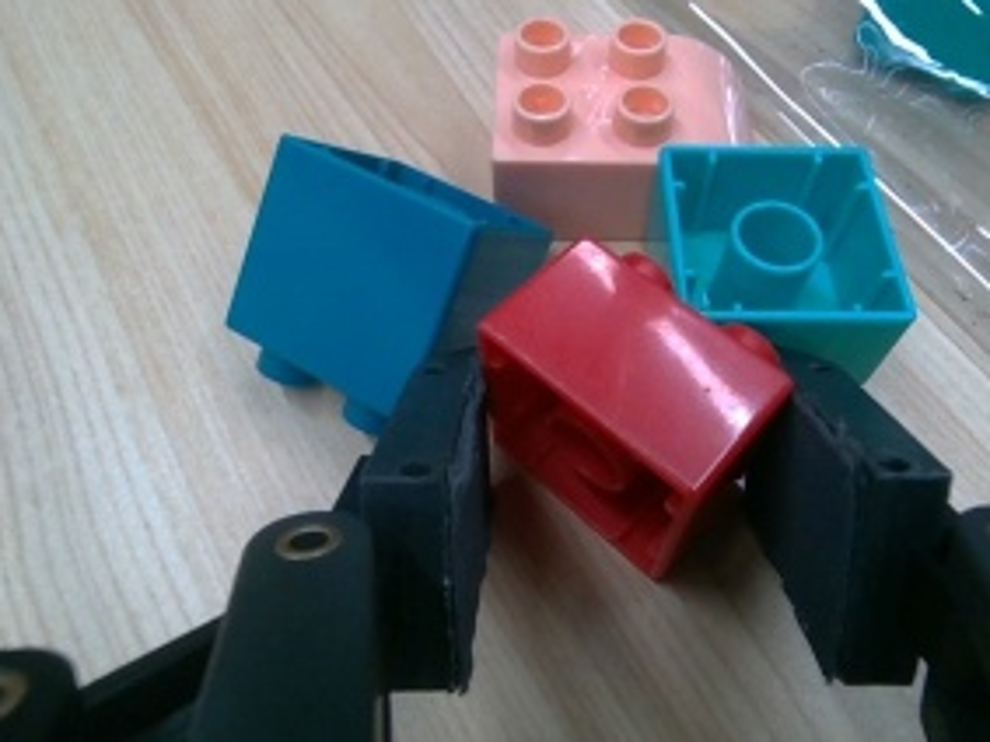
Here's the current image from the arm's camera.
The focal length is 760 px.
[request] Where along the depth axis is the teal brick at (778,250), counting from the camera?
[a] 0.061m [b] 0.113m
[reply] b
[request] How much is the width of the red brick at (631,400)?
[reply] 0.028m
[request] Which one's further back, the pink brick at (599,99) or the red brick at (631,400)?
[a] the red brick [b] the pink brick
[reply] b
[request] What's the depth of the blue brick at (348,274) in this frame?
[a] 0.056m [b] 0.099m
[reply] b
